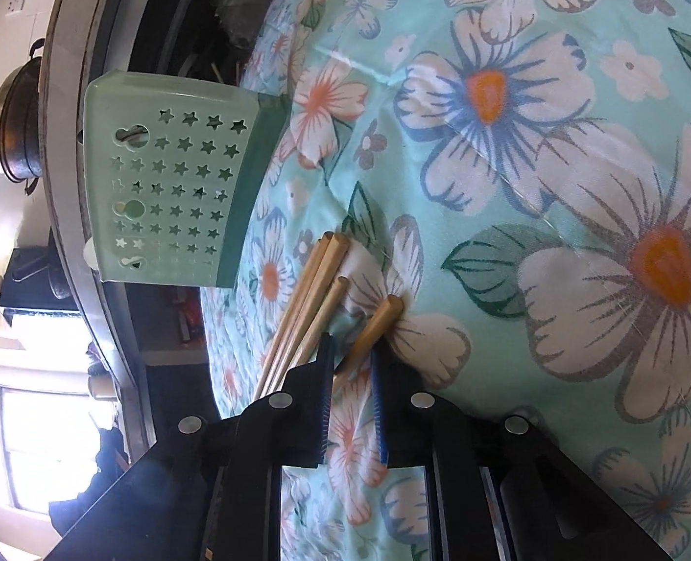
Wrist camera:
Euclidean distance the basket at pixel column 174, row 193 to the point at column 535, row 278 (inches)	8.4
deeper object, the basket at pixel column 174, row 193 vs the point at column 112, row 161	basket at pixel column 174, row 193
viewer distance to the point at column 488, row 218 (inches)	2.7
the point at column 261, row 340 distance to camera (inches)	7.5
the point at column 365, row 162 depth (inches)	4.1
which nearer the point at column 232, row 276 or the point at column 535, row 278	point at column 535, row 278
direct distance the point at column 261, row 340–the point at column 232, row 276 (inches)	3.8
